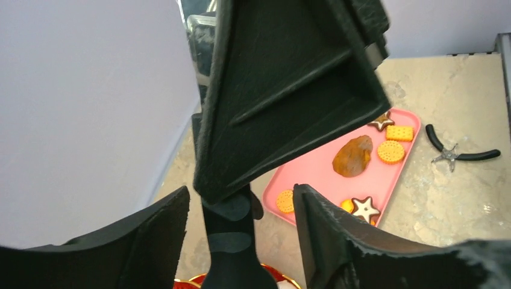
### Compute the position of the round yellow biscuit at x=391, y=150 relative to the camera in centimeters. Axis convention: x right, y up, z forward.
(25.0, -0.6, 48.8)

